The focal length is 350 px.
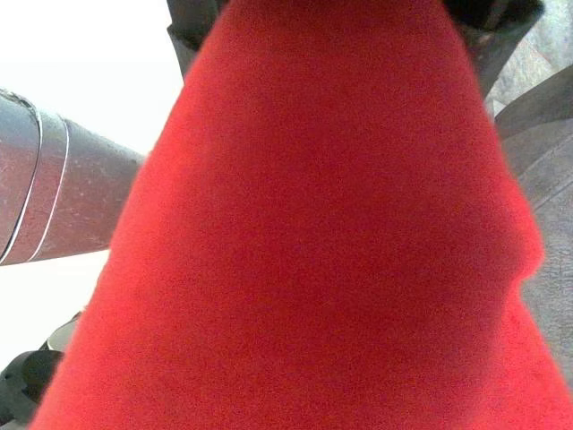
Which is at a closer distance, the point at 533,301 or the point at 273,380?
the point at 273,380

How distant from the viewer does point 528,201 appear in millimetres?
345

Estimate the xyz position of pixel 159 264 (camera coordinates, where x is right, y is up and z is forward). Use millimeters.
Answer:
(-24, -8, 66)

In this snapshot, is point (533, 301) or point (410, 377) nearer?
point (410, 377)

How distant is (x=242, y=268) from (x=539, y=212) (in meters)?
0.371

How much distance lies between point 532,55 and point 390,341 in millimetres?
925

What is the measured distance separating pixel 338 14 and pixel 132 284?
6.0 cm

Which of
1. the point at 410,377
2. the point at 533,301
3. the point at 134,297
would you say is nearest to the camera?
the point at 410,377

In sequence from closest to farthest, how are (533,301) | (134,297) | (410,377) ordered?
(410,377)
(134,297)
(533,301)

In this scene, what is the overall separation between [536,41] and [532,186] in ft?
1.923

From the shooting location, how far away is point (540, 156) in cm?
36.5

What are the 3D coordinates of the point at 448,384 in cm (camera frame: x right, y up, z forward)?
(2.0, -2.1, 4.4)

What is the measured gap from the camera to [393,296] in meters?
0.050

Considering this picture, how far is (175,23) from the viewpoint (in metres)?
0.059

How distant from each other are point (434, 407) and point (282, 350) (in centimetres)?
2.0

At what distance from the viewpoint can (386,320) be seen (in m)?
0.048

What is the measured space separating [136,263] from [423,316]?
52mm

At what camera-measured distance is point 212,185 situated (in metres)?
0.057

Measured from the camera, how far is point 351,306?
0.049 metres

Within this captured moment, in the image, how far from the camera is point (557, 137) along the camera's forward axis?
36.9cm

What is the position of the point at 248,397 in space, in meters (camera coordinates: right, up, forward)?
(-0.005, -0.023, 0.045)

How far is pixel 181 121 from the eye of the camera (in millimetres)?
60

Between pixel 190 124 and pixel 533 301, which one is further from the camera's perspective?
pixel 533 301
